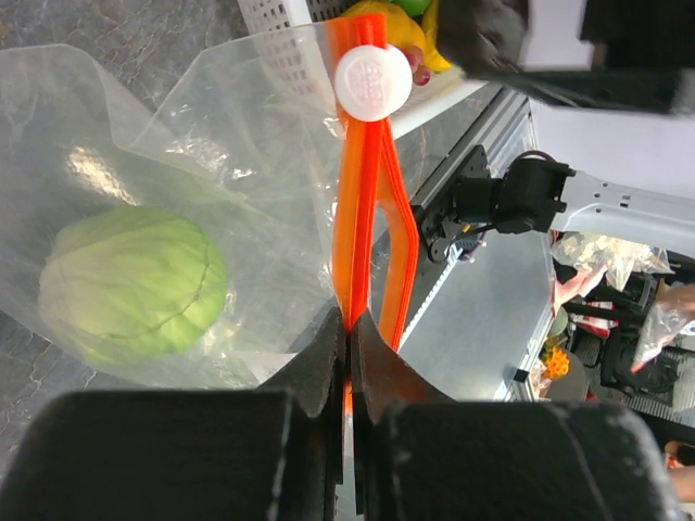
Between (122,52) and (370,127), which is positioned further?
(122,52)

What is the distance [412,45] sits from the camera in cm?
38.4

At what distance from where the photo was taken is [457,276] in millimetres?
653

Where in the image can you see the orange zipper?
(364,217)

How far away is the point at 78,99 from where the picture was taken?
0.860 feet

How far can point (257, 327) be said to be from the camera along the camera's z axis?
0.387 m

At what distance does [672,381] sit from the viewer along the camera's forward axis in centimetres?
324.5

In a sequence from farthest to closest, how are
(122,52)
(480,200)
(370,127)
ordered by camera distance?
(480,200), (122,52), (370,127)

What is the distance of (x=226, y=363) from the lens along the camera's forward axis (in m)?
0.364

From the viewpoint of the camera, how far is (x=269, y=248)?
1.266 ft

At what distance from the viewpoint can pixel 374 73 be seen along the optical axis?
0.096 m

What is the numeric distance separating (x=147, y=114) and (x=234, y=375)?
0.219 m

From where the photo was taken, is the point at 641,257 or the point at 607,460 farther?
the point at 641,257

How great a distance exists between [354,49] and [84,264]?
0.209m

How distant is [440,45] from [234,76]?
0.556 ft

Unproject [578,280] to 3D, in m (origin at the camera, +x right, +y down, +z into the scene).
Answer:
(0.553, 0.045, 1.041)

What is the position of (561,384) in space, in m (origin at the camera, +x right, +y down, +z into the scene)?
(0.664, 0.390, 1.345)

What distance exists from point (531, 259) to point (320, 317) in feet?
1.944
